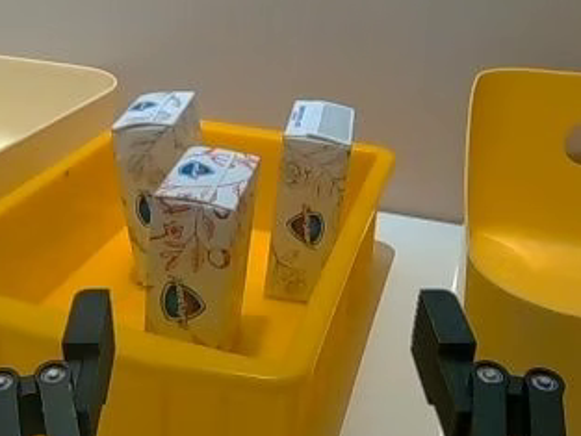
Can you estimate how wide the carton near (318, 138) actually is? (in millimetres) A rough figure will do. Reply in plain English.
Something like 33 mm.
The carton near (318, 138): how long? (in millimetres) A rough figure will do. Reply in plain English.
110 mm or so.
